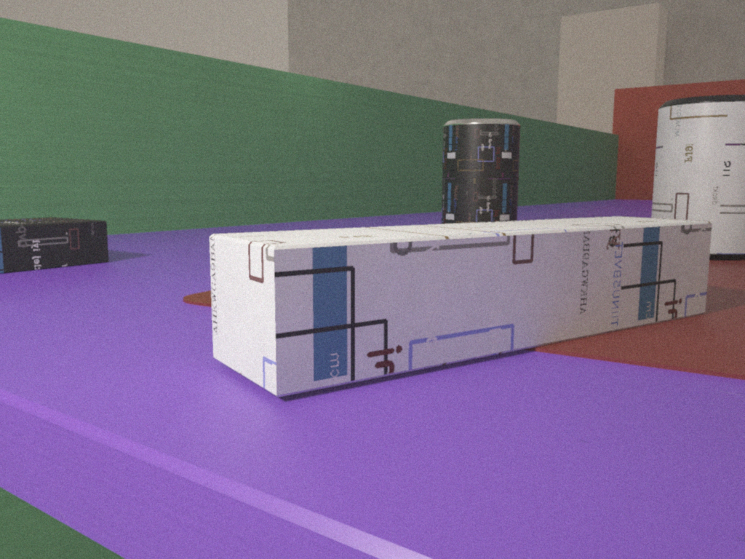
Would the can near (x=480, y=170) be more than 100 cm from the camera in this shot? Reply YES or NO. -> NO
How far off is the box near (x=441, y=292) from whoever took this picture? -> approx. 19.0 cm
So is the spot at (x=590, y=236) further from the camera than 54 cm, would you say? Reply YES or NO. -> NO
